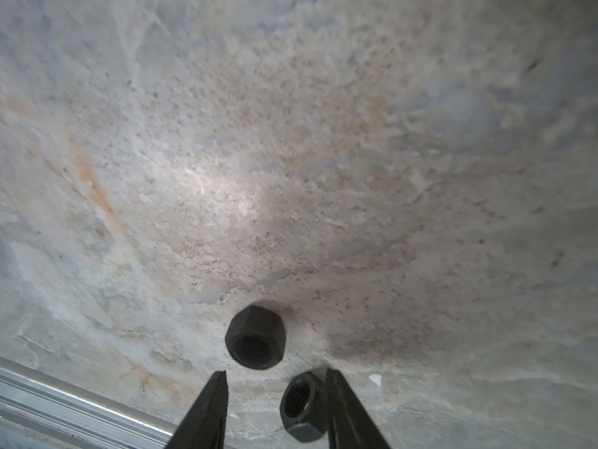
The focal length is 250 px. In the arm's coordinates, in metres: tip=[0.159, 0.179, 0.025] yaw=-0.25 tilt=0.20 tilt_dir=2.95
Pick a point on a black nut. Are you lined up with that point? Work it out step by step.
Black nut: pixel (256, 331)
Going straight down, the gripper lands at: (279, 350)
Gap right in the picture ≈ -0.007 m
Gap up in the picture ≈ 0.019 m
Picture right, in the arm's axes = (cos(yaw), sin(yaw)) = (cos(-0.25), sin(-0.25)) = (0.969, -0.247)
Picture up, in the arm's axes = (-sin(yaw), cos(yaw)) = (0.247, 0.969)
Move = gap right × picture right + gap up × picture up = -0.007 × (0.969, -0.247) + 0.019 × (0.247, 0.969) = (-0.002, 0.020) m
Goal = tip + move = (0.159, 0.179) + (-0.002, 0.020) = (0.157, 0.199) m
Distance to move = √((-0.002)² + 0.020²) = 0.02010 m
Lined up (within 0.02 m)? 0.02010 ≥ 0.02, so no
